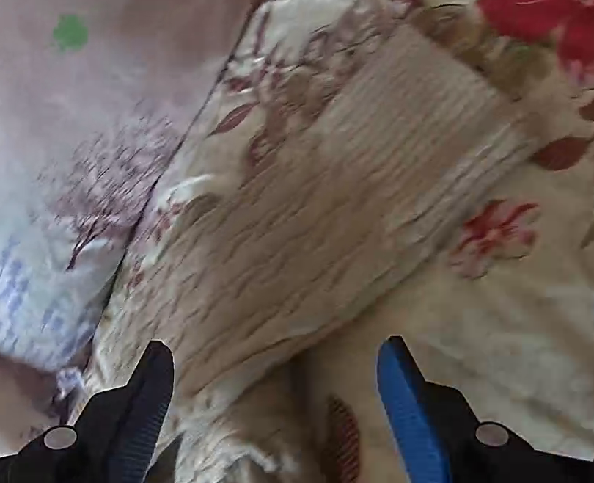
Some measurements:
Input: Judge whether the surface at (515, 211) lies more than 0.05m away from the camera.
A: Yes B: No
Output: A: Yes
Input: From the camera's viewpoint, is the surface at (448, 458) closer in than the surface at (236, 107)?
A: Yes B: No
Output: A: Yes
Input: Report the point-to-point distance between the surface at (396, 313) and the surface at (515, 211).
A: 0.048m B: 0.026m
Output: A: 0.048m
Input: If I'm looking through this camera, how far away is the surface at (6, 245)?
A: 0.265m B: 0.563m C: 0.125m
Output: A: 0.265m
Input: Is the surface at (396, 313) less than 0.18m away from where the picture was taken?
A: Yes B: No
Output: A: Yes
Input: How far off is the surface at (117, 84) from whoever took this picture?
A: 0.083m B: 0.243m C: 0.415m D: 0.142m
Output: B: 0.243m
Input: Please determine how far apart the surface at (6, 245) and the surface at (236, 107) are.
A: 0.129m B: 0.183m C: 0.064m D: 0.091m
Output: B: 0.183m
